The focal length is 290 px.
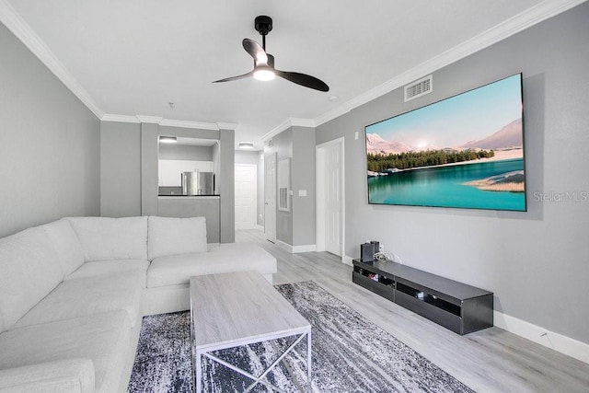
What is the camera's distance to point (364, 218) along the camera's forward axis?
4.34 metres

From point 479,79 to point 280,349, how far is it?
2.97m

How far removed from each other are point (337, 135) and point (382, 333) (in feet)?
11.1

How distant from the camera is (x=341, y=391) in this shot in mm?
1723

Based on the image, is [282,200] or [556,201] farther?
[282,200]

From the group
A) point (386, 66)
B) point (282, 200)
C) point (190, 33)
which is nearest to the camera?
point (190, 33)

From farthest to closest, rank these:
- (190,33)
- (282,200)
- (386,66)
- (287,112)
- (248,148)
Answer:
1. (248,148)
2. (282,200)
3. (287,112)
4. (386,66)
5. (190,33)

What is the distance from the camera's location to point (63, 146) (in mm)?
3449

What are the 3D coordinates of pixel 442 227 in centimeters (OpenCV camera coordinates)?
(158, 33, 308)

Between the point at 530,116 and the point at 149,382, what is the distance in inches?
133

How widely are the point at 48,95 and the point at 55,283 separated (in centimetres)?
213

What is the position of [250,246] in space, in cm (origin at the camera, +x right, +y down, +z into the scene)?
(-56, 64, 370)

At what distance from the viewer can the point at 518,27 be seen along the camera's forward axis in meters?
2.38

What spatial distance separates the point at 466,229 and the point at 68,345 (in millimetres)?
3123

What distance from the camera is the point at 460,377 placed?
1.85m

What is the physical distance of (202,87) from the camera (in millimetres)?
3918

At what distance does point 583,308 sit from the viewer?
202 cm

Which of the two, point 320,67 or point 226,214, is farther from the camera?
point 226,214

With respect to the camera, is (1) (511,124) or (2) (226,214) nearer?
(1) (511,124)

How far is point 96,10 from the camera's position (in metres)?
2.27

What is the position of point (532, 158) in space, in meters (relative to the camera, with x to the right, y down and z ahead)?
(1.90, -0.30, 2.31)

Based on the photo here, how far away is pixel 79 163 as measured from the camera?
4.08m

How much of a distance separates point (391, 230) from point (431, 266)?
0.72 meters
